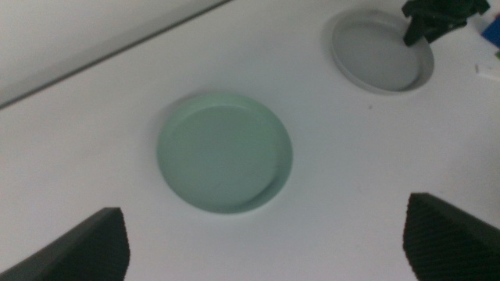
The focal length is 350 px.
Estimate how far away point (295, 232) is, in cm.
46.2
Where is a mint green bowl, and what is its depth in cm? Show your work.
Pixel: (223, 152)
Opposite edges: (157, 142), (291, 164)
Apparent size = sqrt((291 - 157)**2 + (164 - 142)**2) = 136 px
Physical size ~ 18.9 cm
Distance = focal length * physical size / apparent size = 350 * 18.9 / 136 = 48.6 cm
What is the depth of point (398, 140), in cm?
55.4
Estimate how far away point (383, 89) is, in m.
0.603
